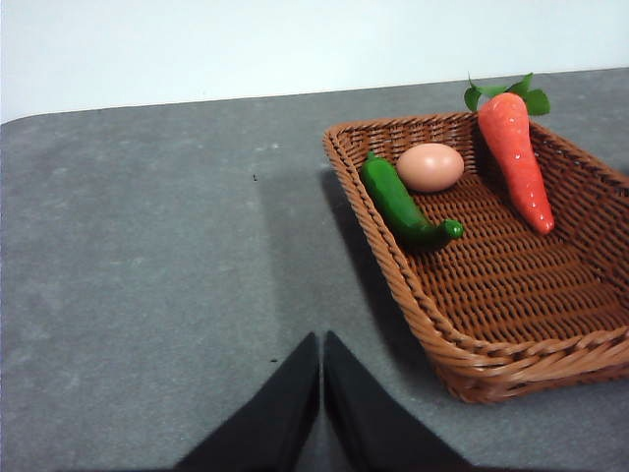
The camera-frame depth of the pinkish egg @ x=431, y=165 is 38.5 cm.
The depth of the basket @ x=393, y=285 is 22.8 cm.
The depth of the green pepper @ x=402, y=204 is 34.1 cm.
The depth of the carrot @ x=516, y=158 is 37.0 cm.
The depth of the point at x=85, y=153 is 53.2 cm.
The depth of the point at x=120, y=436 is 23.0 cm.
